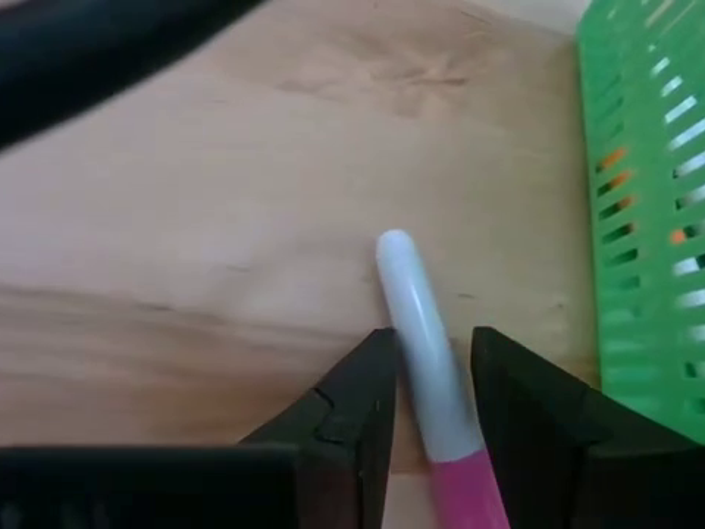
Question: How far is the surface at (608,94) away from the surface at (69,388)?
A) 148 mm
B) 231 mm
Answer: A) 148 mm

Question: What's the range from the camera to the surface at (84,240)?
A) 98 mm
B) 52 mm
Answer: A) 98 mm

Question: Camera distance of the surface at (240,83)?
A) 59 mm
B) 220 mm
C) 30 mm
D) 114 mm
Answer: D) 114 mm

